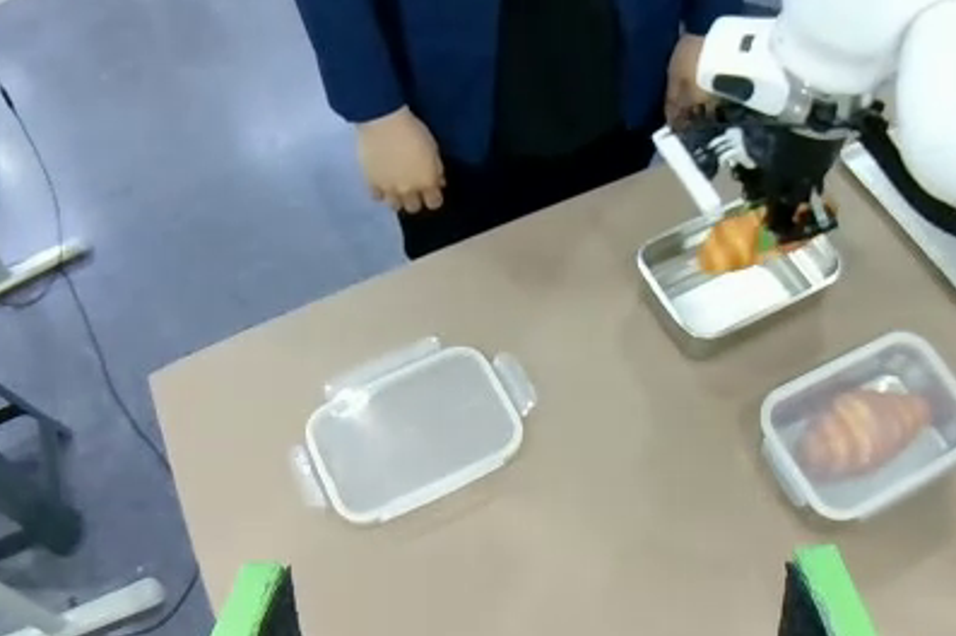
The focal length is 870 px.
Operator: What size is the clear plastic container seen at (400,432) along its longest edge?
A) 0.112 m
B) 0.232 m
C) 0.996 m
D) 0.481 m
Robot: B)
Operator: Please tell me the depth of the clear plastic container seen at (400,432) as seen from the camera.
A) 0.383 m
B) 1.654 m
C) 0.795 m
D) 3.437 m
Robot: C)
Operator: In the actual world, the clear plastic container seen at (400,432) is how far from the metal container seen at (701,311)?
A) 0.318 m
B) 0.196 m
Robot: A)
